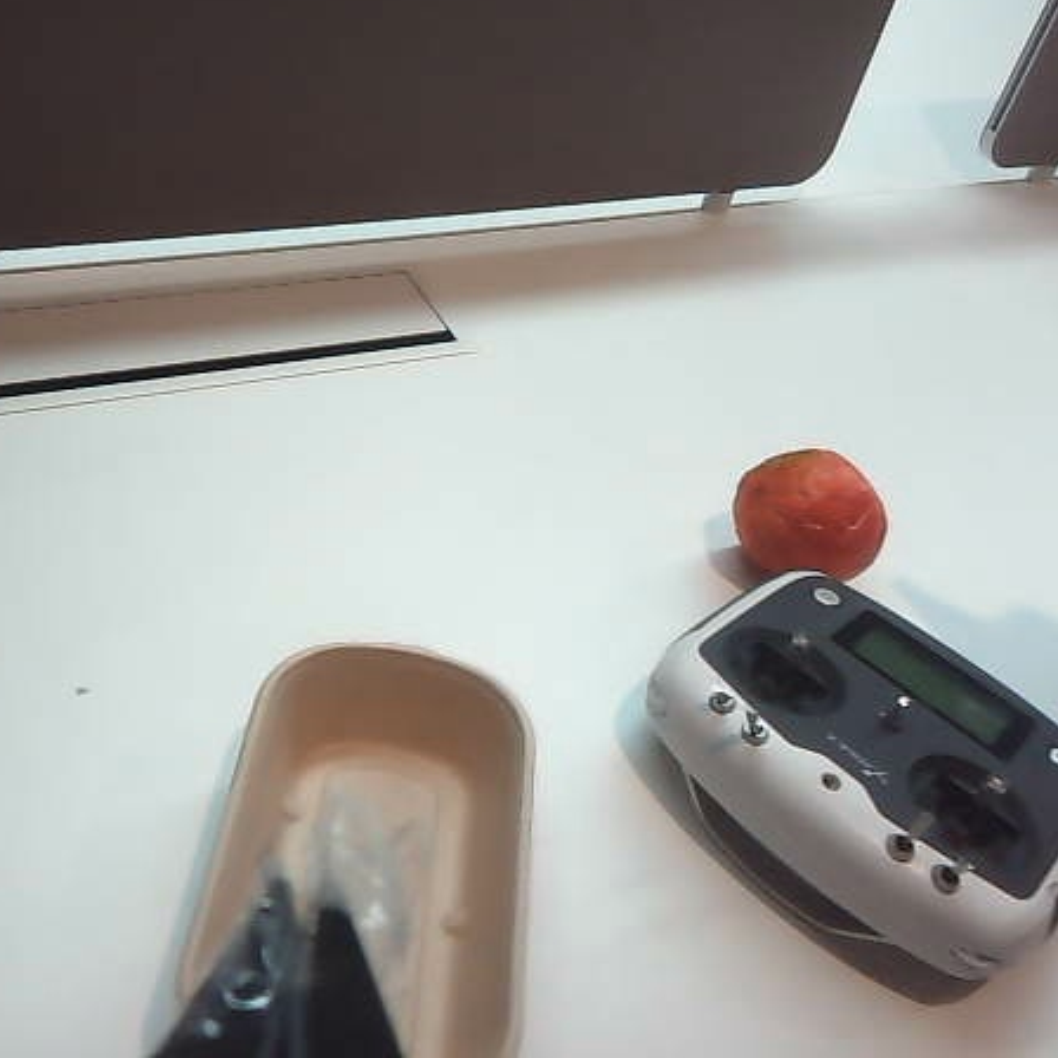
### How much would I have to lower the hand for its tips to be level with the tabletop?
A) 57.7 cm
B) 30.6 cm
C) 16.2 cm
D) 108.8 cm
B

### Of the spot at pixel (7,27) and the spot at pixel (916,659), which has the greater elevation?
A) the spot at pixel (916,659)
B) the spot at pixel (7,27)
B

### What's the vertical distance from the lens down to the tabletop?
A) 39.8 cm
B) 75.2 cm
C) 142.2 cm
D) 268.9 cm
A

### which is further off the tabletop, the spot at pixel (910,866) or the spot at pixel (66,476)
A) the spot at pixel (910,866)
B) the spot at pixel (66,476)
A

